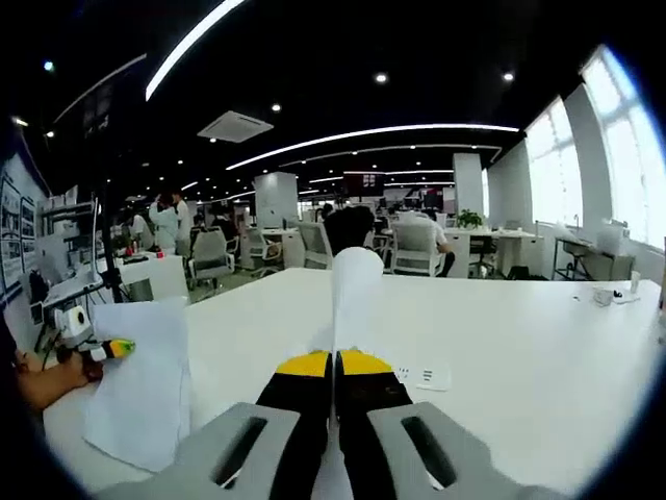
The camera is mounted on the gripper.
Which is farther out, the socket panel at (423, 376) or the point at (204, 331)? The point at (204, 331)
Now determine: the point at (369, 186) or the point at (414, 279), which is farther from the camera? The point at (369, 186)
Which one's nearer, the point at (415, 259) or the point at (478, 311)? The point at (478, 311)
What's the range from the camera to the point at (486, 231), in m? 2.506 meters
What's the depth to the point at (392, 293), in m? 0.689 meters
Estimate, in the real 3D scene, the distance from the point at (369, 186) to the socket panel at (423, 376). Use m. 2.886 meters
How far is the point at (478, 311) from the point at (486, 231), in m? 2.713 meters
